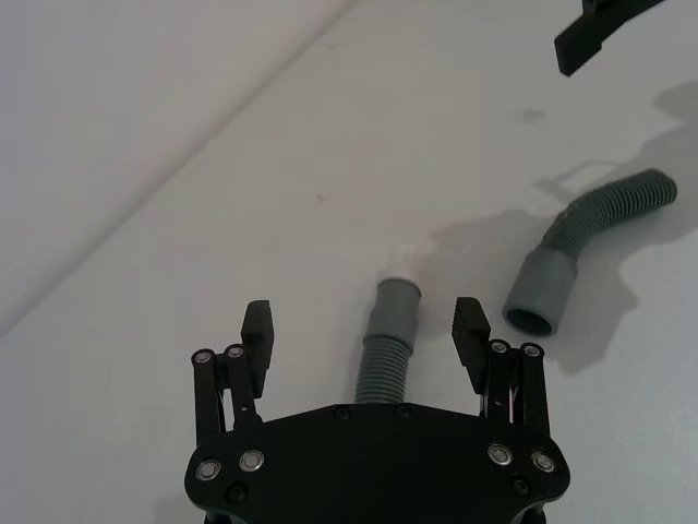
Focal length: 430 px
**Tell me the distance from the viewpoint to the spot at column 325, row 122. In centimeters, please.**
41.6 cm

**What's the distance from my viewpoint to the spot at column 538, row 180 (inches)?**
12.6 in

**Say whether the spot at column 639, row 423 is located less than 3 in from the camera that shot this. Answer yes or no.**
no

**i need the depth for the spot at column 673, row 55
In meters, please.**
0.441 m

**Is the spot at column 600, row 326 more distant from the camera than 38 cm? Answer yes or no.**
no

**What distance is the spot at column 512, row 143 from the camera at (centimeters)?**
35.8 cm

